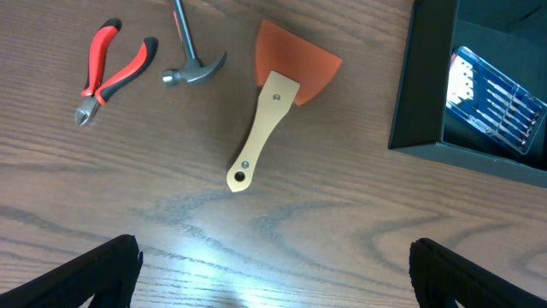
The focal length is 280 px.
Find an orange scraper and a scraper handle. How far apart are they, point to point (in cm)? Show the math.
Orange scraper: at (295, 67), depth ≈ 29.6 cm
Scraper handle: at (278, 94), depth ≈ 28.4 cm
Gap across the image ≈ 3.7 cm
Depth gap = 29.6 − 28.4 = 1.2 cm
Straight-line distance = √(gap across the image² + depth gap²) = √(3.7² + 1.2²) = 3.9 cm
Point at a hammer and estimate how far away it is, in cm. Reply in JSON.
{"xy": [194, 73], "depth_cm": 27.8}
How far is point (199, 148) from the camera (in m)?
0.285
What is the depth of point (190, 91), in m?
0.288
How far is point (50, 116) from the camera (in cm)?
26.9
